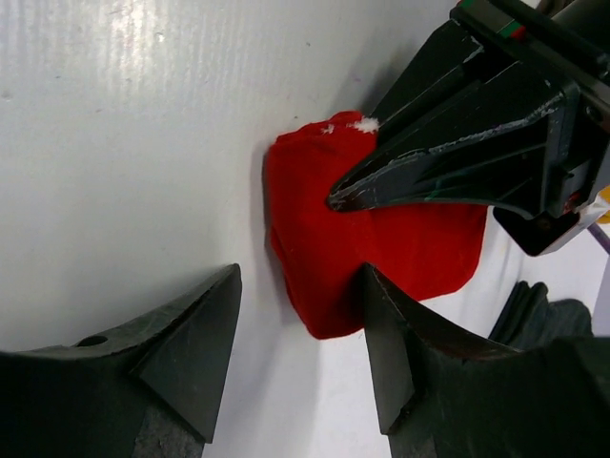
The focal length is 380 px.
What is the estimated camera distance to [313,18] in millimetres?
151

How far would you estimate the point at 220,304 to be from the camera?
0.118 m

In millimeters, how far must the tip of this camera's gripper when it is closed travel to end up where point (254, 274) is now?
21

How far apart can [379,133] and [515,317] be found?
254 mm

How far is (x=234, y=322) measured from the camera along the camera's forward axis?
0.138 metres

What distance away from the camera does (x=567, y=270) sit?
1.322 ft

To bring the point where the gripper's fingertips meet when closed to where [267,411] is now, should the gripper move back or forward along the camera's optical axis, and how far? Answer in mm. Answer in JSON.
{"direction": "forward", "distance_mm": 29}

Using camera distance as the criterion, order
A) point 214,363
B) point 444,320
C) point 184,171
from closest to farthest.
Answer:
point 444,320, point 214,363, point 184,171

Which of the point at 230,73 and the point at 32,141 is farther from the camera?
the point at 230,73

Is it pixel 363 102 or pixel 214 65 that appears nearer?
pixel 214 65

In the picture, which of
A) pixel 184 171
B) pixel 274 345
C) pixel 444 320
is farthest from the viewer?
pixel 274 345

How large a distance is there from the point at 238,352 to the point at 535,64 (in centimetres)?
15.5

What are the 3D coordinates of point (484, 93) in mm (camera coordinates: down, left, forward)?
(-45, -58, 125)

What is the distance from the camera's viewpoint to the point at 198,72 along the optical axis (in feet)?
0.421

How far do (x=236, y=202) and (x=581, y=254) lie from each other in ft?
1.430

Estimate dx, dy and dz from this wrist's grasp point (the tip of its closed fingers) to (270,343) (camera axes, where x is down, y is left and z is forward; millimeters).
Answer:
(34, 14, 22)

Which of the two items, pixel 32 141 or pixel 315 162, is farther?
pixel 315 162

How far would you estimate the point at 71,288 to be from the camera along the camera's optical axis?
11.8cm

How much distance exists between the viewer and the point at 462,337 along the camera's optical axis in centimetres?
7.8

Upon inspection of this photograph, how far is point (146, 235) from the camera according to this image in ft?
0.422

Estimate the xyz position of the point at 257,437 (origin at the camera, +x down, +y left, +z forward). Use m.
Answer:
(0.100, 0.026, 0.178)

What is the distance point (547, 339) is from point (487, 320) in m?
0.133

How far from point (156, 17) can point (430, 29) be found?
0.461 ft

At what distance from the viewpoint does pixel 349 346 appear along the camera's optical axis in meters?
0.206

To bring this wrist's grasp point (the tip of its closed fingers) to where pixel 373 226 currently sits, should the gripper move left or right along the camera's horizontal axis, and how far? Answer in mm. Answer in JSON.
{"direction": "right", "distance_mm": 33}

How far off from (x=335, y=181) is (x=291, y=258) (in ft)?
0.115

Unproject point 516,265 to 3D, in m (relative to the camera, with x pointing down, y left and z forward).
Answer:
(0.033, -0.174, 0.319)
